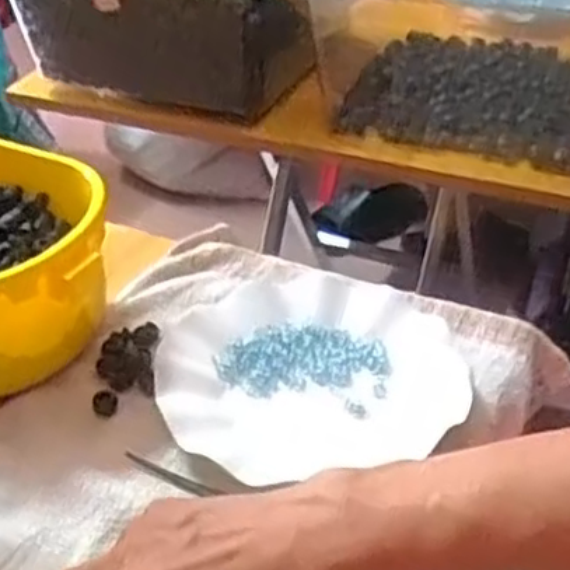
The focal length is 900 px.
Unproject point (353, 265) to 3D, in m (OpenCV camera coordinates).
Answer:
(0.113, -0.031, 1.487)

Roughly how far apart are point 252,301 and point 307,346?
0.052 meters

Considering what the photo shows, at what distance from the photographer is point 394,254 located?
1.445 m

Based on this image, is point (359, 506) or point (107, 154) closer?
point (359, 506)

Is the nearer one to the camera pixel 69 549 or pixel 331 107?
pixel 69 549

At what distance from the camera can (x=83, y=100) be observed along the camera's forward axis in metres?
0.938

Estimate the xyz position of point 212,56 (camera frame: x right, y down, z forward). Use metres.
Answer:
(-0.071, -0.219, 0.883)

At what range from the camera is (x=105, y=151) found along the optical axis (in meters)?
1.758

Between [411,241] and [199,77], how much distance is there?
0.612 metres

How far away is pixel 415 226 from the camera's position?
1397 millimetres

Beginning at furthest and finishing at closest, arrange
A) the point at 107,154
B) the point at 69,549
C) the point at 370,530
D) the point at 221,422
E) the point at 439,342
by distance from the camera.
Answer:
the point at 107,154, the point at 439,342, the point at 221,422, the point at 69,549, the point at 370,530

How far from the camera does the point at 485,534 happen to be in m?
0.372

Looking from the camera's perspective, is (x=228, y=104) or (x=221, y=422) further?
(x=228, y=104)

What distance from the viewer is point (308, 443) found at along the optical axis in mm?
520

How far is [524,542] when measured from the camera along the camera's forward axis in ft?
1.219

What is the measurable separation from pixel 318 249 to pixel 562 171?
69.7cm

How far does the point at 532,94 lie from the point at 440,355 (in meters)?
0.428

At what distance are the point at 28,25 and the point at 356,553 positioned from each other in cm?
71.5

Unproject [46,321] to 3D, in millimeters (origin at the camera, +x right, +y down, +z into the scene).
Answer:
(-140, 22, 523)

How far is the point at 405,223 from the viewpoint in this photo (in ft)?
4.597

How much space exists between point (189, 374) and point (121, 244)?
198 millimetres

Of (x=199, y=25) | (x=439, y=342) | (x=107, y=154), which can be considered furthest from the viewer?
(x=107, y=154)

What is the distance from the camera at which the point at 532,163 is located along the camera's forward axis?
808mm
